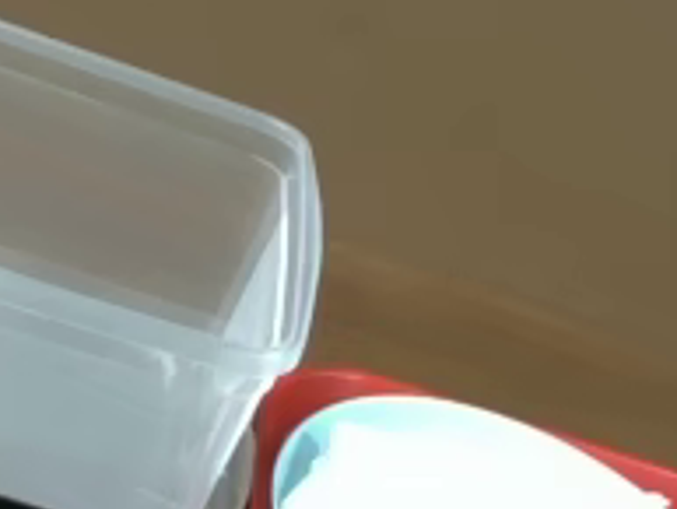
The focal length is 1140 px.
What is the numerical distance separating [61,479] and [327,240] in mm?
333

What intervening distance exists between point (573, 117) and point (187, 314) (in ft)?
0.832

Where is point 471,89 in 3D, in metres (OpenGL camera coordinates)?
(0.068, 0.085, -0.604)

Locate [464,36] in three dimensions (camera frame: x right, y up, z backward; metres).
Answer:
(0.063, 0.109, -0.592)

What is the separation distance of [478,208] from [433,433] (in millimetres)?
214

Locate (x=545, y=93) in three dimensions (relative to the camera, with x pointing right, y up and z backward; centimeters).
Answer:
(10.6, 8.3, -60.7)

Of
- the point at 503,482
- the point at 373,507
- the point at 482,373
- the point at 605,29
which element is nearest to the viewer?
the point at 373,507

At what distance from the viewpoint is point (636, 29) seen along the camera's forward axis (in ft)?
1.953

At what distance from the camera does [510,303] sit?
0.645m

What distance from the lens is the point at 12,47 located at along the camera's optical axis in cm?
41.9

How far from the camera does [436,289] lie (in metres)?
0.622

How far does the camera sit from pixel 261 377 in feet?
0.925

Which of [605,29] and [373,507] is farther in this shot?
[605,29]

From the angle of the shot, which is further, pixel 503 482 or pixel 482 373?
pixel 482 373

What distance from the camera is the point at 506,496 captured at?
0.425 meters

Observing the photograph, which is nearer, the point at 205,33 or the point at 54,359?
the point at 54,359

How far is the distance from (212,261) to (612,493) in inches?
7.18

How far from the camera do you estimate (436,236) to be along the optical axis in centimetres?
63.7

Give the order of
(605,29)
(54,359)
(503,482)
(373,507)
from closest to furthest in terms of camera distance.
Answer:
(54,359), (373,507), (503,482), (605,29)

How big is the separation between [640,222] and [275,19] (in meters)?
0.229

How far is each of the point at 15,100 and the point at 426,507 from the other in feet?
0.700

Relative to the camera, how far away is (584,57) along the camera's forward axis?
600 mm

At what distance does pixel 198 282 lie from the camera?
467 mm
